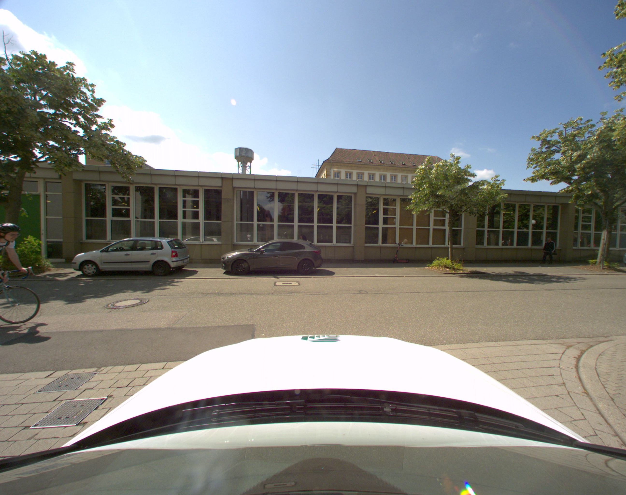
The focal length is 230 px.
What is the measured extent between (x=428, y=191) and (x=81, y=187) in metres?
17.3

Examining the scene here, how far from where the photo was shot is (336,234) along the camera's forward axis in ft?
50.3

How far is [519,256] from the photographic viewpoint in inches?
637

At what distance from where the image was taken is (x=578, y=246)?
1706 centimetres

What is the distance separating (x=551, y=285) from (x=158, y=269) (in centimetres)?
1451

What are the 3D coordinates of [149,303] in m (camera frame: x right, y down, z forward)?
(-3.91, 1.31, 5.45)

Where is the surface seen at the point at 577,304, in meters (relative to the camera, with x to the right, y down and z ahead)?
(6.56, 1.46, 5.91)

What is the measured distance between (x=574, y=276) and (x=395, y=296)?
35.8ft

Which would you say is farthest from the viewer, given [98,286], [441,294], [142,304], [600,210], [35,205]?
[600,210]

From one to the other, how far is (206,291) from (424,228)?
13508mm

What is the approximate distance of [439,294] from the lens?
6699mm

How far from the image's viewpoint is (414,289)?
735 cm

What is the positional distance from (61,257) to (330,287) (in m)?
15.1

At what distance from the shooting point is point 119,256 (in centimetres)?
882

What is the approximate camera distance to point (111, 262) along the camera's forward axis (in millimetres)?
8814

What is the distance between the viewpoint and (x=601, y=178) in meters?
12.0

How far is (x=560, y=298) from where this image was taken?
6.59 metres

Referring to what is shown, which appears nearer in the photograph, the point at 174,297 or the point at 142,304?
the point at 142,304

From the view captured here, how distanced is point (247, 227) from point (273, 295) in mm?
8149

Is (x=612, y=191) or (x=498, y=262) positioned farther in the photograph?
(x=498, y=262)

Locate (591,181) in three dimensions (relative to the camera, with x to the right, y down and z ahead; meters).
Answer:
(12.52, -2.91, 10.68)

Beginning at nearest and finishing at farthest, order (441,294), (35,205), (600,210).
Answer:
1. (441,294)
2. (35,205)
3. (600,210)

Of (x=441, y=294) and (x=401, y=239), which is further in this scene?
(x=401, y=239)
